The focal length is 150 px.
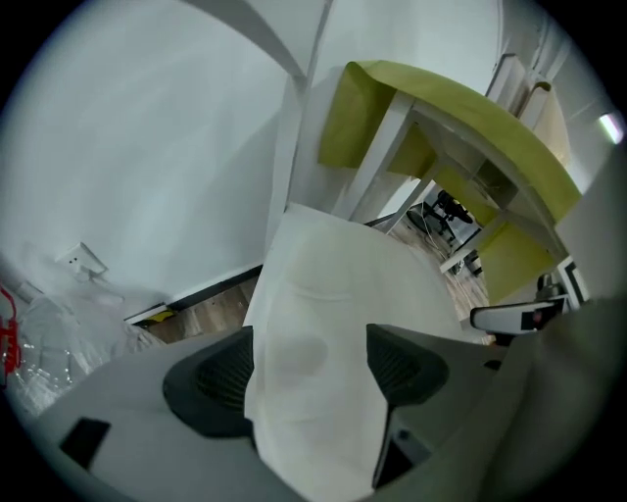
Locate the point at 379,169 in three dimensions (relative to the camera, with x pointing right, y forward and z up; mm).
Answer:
(169, 331, 212)

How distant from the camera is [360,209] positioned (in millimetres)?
455

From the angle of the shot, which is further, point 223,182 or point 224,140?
point 223,182

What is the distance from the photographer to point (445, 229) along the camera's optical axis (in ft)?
5.583

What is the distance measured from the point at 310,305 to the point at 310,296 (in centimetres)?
1.0

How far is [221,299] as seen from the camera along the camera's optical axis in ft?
1.692

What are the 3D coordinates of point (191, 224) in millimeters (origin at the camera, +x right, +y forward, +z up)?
(-272, 272, 62)

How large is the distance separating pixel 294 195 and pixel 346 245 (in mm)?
259

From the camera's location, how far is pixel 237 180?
281 mm

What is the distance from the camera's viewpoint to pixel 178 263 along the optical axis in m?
0.315

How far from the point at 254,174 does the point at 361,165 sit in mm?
275

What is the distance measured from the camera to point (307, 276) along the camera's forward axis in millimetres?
177

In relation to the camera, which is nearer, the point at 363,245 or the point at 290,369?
the point at 290,369

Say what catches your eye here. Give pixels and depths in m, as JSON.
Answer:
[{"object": "cushion", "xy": [323, 284], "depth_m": 0.178}]

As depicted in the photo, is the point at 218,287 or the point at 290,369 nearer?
the point at 290,369

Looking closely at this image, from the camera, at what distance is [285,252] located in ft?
0.624

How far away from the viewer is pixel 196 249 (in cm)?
32.9

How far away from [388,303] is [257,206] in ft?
1.202
